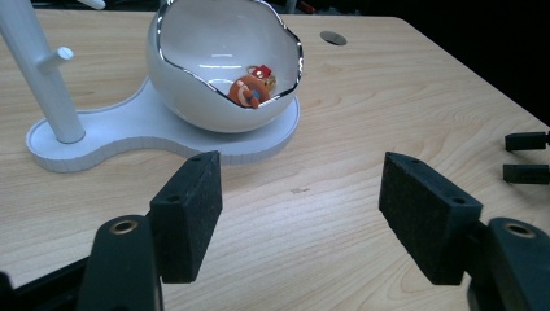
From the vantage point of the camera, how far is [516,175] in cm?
39.3

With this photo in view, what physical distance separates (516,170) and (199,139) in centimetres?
43.5

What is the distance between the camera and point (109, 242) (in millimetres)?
60

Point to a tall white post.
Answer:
[35, 71]

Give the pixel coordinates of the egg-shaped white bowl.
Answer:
(221,64)

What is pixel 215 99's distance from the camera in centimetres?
25.7

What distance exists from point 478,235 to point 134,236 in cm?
8.3

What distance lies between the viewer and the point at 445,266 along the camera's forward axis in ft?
0.242

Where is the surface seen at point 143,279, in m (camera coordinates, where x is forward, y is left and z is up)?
(0.051, 0.024, -0.023)

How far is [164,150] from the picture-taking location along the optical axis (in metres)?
0.324

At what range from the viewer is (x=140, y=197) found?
0.945ft

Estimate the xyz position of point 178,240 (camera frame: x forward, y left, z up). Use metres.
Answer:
(0.073, 0.025, -0.022)

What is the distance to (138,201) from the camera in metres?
0.285

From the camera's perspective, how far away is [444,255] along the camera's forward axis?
7.3 cm
